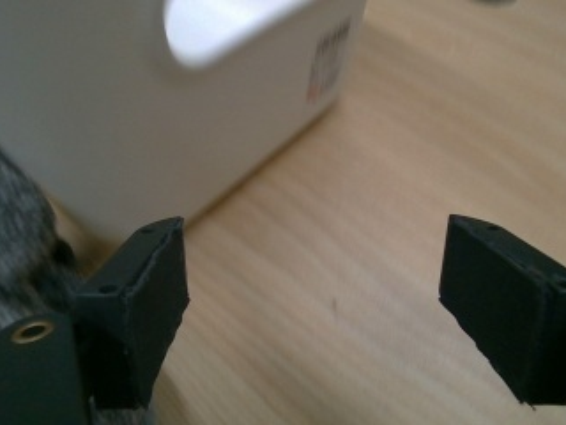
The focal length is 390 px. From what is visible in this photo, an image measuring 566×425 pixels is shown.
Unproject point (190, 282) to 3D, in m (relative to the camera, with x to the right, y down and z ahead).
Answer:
(-0.042, 0.032, 0.175)

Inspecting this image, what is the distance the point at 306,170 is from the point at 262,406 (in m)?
0.115

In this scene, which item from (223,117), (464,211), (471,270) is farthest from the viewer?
(464,211)

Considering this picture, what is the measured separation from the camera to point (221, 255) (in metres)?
0.182

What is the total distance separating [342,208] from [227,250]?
6.1 centimetres

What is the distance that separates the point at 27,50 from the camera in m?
0.092

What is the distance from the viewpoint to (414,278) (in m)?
0.179

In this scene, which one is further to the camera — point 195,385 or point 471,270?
point 195,385

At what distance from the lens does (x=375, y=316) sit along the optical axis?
6.68 inches

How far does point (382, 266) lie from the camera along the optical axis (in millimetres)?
181

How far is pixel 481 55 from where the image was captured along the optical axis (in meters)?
0.264

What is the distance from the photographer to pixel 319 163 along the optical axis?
209mm

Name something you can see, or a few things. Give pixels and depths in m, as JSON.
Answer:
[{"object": "bin wall", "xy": [84, 124], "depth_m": 0.113}]

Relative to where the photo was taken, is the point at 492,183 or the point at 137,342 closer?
the point at 137,342

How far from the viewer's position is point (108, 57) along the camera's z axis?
4.05 inches

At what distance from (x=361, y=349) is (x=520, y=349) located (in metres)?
0.097

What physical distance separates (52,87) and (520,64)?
0.283 meters

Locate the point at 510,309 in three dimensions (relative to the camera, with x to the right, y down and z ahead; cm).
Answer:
(4.5, 1.9, 7.5)
